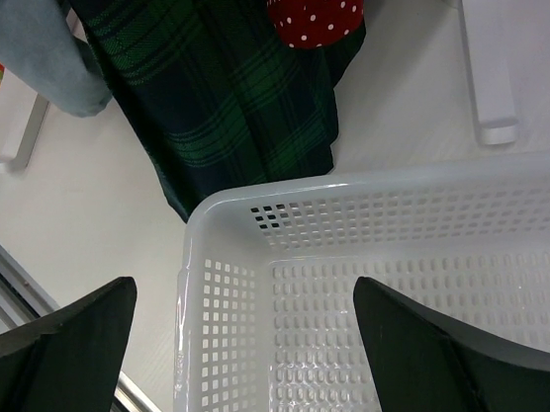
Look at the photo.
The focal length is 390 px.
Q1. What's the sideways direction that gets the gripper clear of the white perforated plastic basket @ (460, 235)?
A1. Left.

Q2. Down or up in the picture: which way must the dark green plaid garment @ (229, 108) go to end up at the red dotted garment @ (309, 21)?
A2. Up.

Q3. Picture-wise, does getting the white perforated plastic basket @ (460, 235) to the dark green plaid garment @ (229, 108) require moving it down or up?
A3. Up.

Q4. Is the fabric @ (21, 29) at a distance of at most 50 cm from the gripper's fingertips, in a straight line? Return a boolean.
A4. True

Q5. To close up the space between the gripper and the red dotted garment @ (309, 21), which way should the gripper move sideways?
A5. Right.

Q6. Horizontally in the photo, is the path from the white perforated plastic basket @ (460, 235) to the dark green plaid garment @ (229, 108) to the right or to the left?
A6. Left.

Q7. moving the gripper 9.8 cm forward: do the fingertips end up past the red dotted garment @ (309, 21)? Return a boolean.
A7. False

